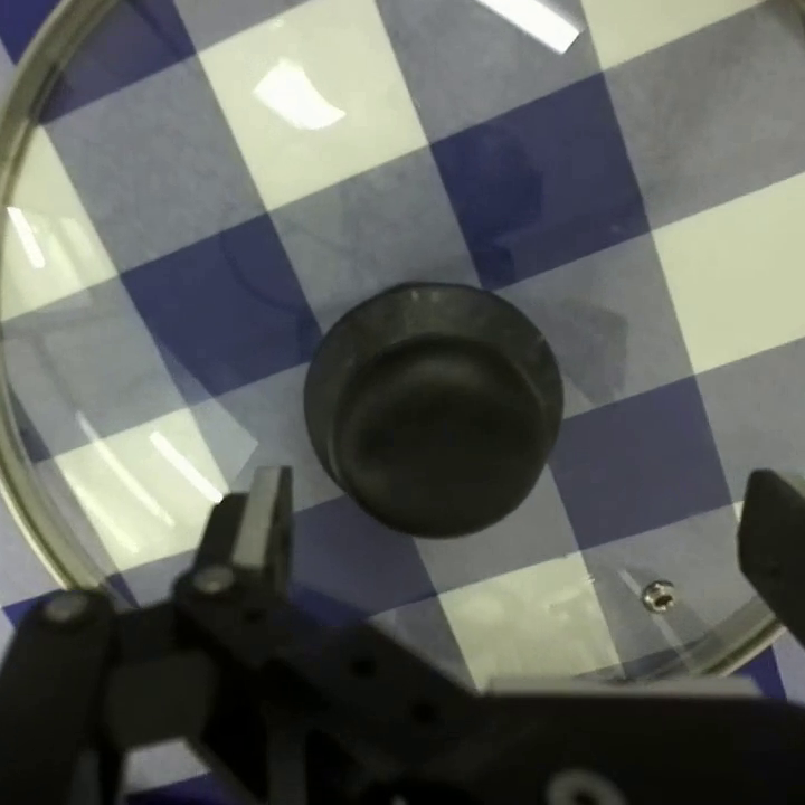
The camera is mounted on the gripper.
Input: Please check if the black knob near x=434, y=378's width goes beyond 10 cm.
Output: nope
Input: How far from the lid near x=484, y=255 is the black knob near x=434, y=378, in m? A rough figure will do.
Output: 0.06 m
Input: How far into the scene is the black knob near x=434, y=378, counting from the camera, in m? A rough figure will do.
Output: About 0.16 m.
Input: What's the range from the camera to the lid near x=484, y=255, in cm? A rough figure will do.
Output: It's 20 cm away.
